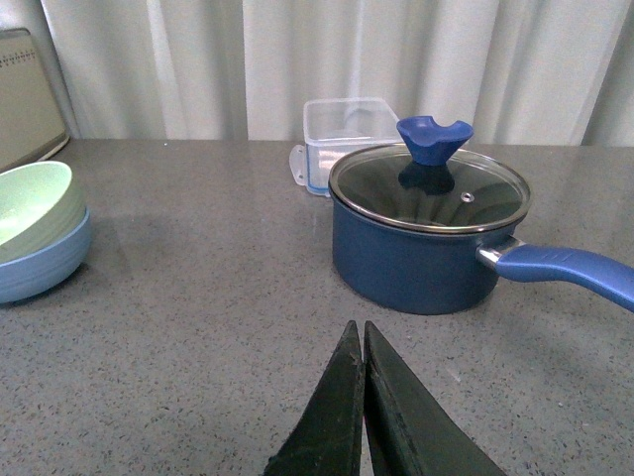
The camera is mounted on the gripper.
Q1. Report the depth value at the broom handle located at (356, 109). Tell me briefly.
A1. I can't spot any broom handle.

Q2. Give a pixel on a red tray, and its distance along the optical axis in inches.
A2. I can't spot any red tray.

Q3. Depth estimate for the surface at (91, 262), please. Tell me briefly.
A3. Maybe 15.3 inches.

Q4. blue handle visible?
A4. yes

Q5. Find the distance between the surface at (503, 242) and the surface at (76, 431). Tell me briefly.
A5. About 12.3 inches, straight-line.

